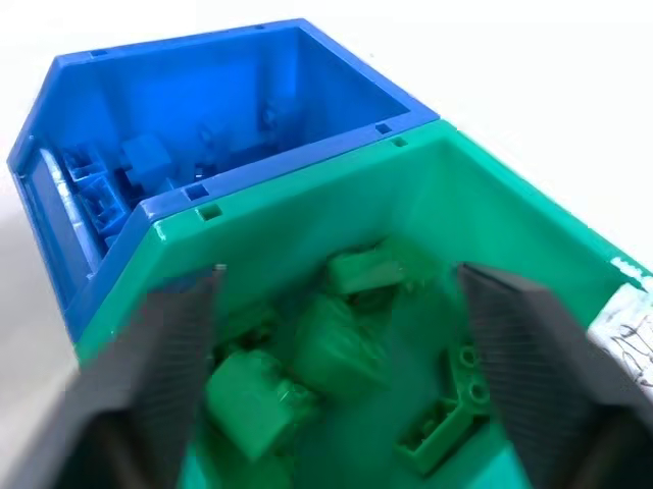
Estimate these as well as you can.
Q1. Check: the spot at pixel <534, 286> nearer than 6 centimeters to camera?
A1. No

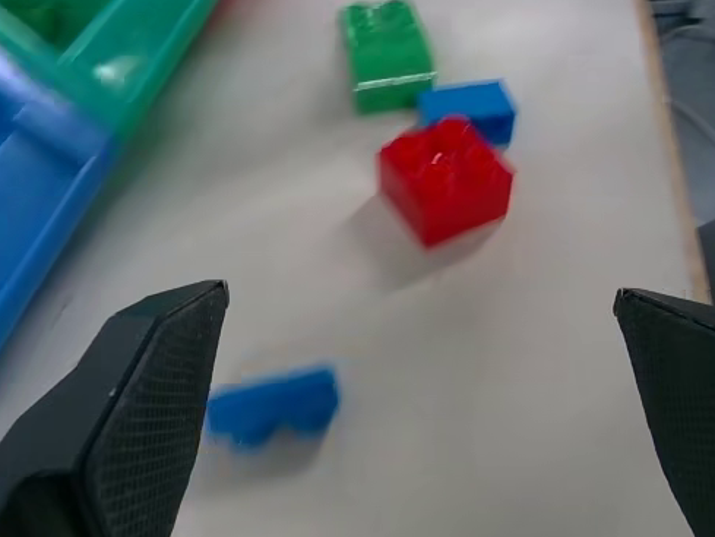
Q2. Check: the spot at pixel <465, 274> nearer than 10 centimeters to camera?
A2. No

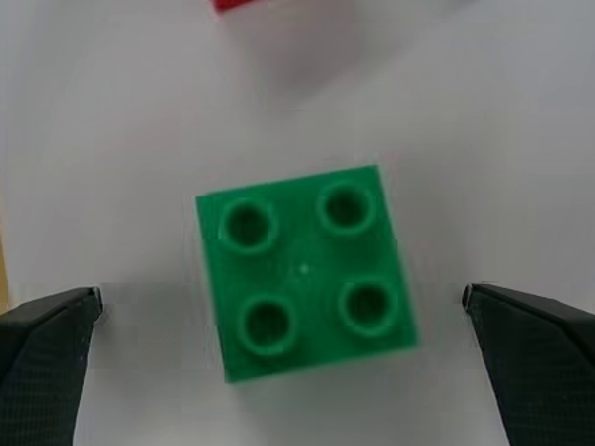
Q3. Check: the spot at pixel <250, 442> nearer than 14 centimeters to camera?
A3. Yes

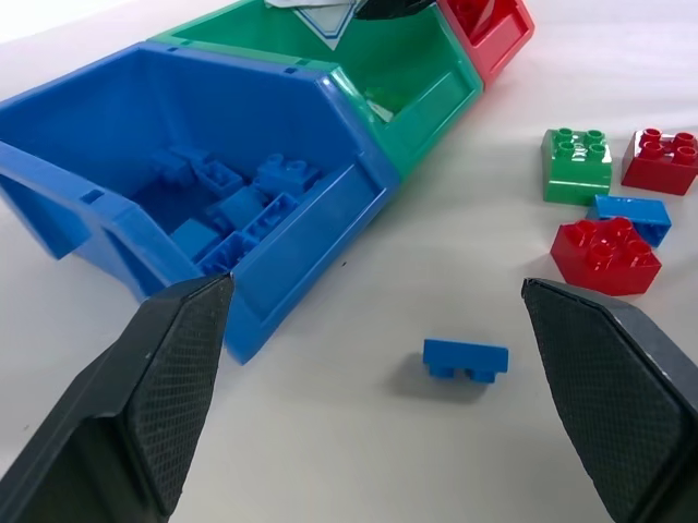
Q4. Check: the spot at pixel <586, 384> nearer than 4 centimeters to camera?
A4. No

